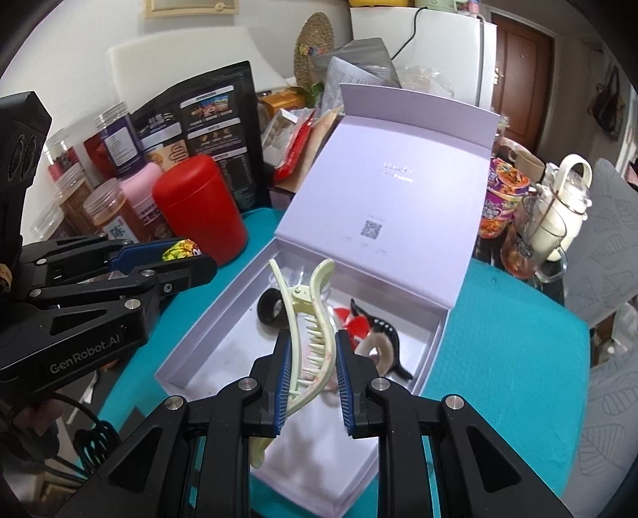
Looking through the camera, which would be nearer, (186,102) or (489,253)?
(186,102)

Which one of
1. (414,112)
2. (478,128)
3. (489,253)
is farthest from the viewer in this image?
(489,253)

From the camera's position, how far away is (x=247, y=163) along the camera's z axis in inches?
13.61

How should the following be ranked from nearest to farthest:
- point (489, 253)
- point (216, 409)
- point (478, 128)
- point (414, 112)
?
point (216, 409), point (478, 128), point (414, 112), point (489, 253)

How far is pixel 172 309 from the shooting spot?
32.1 centimetres

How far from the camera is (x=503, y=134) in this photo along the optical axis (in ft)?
1.378

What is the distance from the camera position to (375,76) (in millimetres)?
336

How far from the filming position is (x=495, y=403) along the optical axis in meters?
0.186

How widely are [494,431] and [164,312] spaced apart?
0.392 metres

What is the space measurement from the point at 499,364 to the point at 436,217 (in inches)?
7.40

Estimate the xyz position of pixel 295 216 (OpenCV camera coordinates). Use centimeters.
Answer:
(-2.2, -6.8, 29.6)

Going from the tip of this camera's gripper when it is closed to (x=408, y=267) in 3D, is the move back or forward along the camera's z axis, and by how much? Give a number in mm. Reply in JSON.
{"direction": "forward", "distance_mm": 105}

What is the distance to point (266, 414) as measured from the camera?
0.220 feet

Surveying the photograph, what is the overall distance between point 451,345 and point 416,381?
2.96 inches

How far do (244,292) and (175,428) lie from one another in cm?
23.9

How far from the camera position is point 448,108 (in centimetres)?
22.2

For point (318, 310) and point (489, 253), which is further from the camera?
point (489, 253)

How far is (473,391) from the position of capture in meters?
0.201

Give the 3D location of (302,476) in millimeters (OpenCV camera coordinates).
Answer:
(-11, 198, 177)

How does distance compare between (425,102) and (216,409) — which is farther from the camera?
(425,102)

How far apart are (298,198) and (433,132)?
0.680ft

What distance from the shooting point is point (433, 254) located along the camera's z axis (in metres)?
0.229

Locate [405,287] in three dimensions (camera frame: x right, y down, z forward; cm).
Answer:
(9.1, 1.6, 23.1)

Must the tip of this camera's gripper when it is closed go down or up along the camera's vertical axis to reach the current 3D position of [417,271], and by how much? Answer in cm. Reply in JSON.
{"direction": "up", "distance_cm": 3.7}

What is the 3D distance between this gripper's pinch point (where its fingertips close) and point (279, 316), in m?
0.136

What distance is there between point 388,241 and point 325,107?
14.36 inches

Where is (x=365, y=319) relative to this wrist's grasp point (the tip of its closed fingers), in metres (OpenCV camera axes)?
(0.052, 0.012, 0.114)
